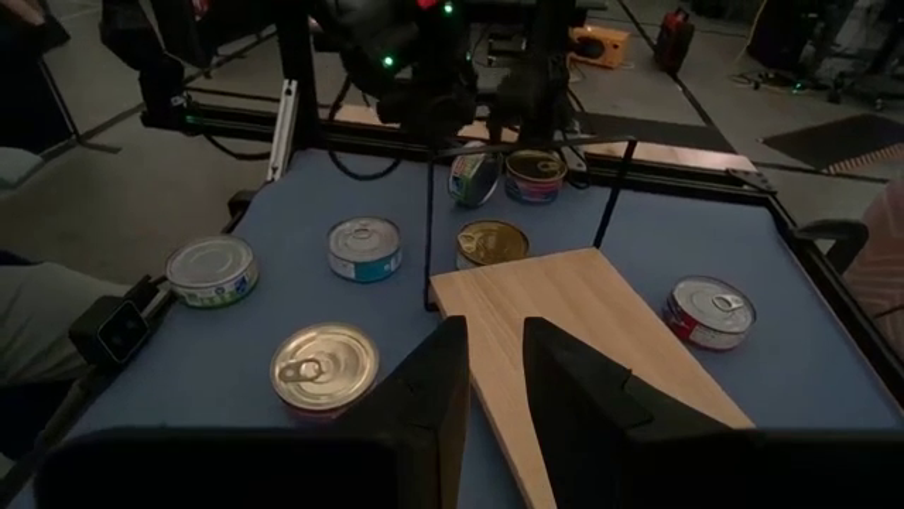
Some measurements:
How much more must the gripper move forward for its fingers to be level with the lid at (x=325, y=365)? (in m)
0.221 m
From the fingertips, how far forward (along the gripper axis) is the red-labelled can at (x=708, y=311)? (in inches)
12.9 in
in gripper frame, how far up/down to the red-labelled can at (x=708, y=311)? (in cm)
down 16.3 cm
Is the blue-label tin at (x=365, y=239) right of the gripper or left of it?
left
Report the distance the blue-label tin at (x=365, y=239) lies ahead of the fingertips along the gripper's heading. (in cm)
39.4 cm
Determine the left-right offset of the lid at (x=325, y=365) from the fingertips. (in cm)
left 11.6 cm
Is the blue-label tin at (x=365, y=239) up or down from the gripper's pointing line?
down
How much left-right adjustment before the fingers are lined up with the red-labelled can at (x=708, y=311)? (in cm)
right 24.9 cm
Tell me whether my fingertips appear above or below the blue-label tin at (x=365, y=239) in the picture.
below
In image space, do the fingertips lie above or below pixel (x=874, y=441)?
above
